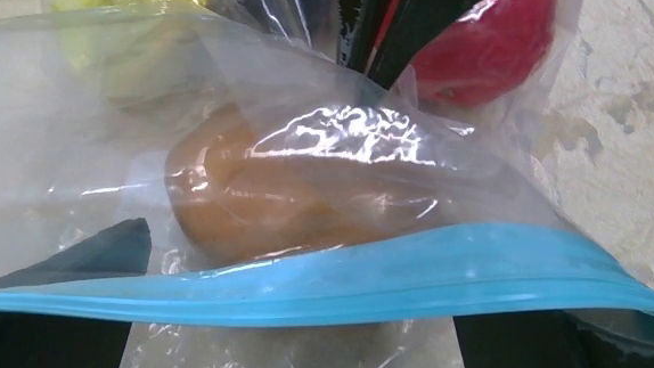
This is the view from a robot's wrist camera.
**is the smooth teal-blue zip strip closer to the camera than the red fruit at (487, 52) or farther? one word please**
Closer

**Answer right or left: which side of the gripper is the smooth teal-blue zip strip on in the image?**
Right

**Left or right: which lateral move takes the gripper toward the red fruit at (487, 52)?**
Right

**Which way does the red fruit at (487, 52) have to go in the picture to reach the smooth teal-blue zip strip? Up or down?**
Down

